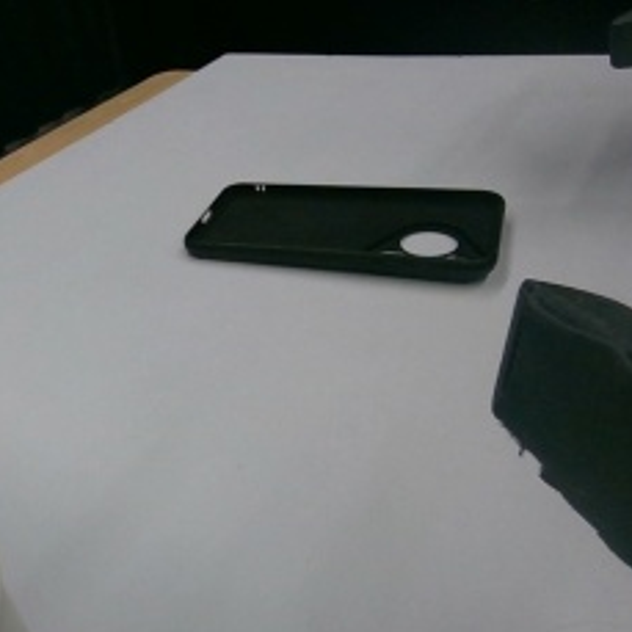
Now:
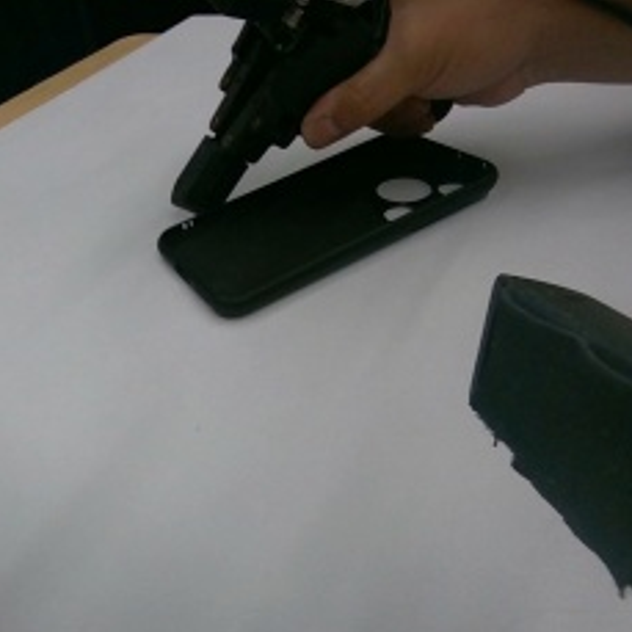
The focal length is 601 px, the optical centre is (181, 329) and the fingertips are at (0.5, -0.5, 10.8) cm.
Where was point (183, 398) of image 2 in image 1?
[210, 408]
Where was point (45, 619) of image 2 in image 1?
[80, 629]
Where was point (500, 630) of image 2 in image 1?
out of view
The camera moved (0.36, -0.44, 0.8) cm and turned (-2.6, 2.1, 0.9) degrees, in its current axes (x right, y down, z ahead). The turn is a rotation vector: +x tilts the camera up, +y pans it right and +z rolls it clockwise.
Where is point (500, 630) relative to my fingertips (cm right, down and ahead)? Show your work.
Match in image 1: out of view, so can't triangulate
Depth by eye ≈ 15.8 cm
Right of the camera = (x - centre x) · depth / focal length = (500 - 181) · 15.8 / 601 = 8.4 cm
Down from the camera = (y - centre y) · depth / focal length = (630 - 329) · 15.8 / 601 = 7.9 cm
From the fingertips = (right, down, depth) - fingertips = (8.4, 7.9, 15.8) - (0.5, -0.5, 10.8) = (7.9, 8.4, 5.0) cm
Between the fingers? no
